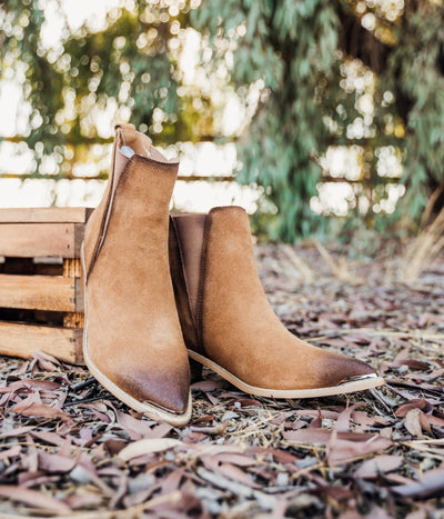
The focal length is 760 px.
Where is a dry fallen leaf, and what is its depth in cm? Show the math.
Position in the image: (148, 447)
Edges: (118, 455), (181, 441)
Apparent size = √((181 − 118)² + (455 − 441)²) = 65 px
Physical size ≈ 5.6 cm
Distance from the camera = focal length × physical size ÷ apparent size = 760 × 5.6 ÷ 65 = 65.5 cm
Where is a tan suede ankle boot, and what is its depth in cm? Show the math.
Position in the image: (135, 285)
Edges: (124, 125), (142, 411)
Apparent size = √((142 − 124)² + (411 − 125)²) = 287 px
Physical size ≈ 29.6 cm
Distance from the camera = focal length × physical size ÷ apparent size = 760 × 29.6 ÷ 287 = 78.4 cm
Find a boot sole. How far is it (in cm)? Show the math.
Position in the image: (292, 392)
Edges: (190, 357), (381, 383)
Apparent size = √((381 − 190)² + (383 − 357)²) = 193 px
Physical size ≈ 18.7 cm
Distance from the camera = focal length × physical size ÷ apparent size = 760 × 18.7 ÷ 193 = 73.6 cm
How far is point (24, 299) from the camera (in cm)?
93.1
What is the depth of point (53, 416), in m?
0.718
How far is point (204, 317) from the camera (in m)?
0.820
